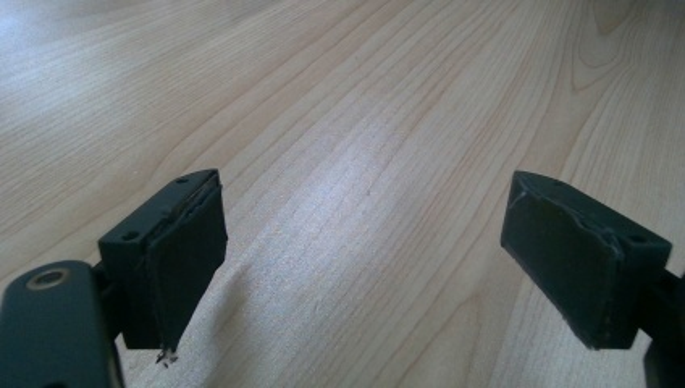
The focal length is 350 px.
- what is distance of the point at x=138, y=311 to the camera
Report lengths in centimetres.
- 6.7 cm
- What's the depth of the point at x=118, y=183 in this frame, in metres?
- 0.133 m
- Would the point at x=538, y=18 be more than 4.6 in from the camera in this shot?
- Yes
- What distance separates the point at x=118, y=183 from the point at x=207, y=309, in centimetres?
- 6.2 cm
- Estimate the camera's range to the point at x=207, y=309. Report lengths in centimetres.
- 11.3 cm
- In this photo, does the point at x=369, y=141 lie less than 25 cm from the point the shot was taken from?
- Yes
